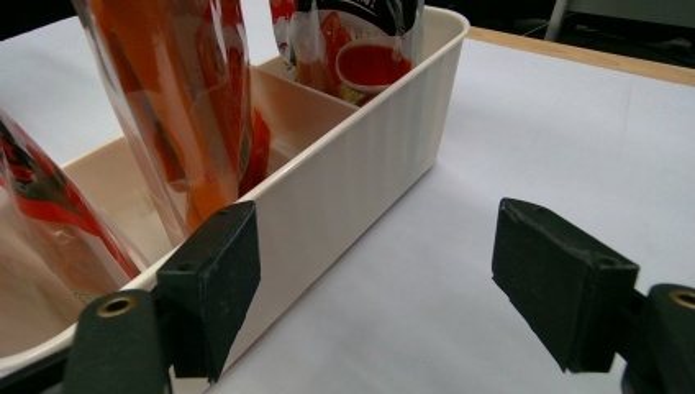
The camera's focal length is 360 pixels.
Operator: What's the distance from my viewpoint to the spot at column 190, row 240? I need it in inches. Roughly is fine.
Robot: 3 inches
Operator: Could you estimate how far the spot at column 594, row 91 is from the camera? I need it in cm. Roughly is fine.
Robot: 29 centimetres
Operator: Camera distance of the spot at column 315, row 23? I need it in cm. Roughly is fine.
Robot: 20 centimetres
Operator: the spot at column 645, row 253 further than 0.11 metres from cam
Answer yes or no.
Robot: yes
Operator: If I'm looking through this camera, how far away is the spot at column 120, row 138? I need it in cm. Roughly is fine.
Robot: 21 centimetres
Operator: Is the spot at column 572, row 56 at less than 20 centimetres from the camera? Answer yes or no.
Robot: no
